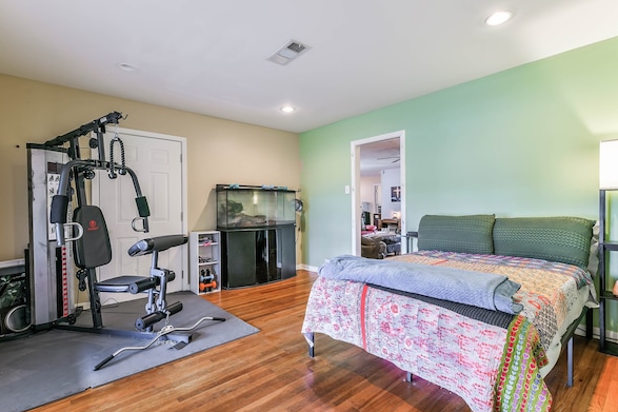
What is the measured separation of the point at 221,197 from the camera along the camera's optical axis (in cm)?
447

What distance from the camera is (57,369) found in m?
2.11

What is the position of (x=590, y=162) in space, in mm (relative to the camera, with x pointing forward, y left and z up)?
(2569, -2502, 383)

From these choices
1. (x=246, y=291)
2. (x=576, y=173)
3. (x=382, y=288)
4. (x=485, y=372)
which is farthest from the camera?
(x=246, y=291)

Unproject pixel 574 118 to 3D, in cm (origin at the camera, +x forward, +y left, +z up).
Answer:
(265, -243, 80)

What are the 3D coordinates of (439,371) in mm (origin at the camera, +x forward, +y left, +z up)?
(1469, -668, -847)

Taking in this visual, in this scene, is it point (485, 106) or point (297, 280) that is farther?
point (297, 280)

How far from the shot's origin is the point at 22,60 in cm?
274

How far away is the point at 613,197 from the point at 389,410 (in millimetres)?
2591

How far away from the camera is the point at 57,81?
322 centimetres

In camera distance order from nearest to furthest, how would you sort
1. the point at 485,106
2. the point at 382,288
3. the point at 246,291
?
the point at 382,288, the point at 485,106, the point at 246,291

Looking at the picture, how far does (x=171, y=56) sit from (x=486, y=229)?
3448mm

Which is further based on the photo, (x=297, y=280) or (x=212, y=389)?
(x=297, y=280)

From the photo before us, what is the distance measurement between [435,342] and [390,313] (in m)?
0.28

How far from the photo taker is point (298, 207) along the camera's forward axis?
534 centimetres

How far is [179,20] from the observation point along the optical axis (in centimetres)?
218

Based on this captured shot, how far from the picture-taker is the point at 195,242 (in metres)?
4.16

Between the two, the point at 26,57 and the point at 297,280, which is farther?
the point at 297,280

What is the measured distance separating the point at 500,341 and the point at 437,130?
2888mm

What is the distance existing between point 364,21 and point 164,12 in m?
1.46

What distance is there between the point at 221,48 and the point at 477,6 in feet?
6.66

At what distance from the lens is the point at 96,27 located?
2254 millimetres

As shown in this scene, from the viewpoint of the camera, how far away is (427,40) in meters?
2.46
